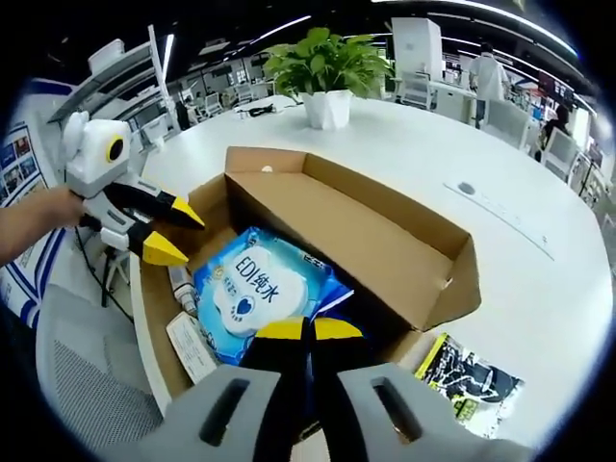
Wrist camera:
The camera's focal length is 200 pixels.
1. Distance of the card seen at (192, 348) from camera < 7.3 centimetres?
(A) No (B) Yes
(A)
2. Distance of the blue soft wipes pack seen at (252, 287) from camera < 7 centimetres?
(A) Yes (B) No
(B)
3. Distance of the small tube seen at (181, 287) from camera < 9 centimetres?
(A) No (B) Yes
(A)
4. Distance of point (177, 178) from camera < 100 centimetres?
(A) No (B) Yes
(B)
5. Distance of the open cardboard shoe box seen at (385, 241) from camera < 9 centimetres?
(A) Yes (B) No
(B)
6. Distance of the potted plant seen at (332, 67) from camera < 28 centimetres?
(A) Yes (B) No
(B)
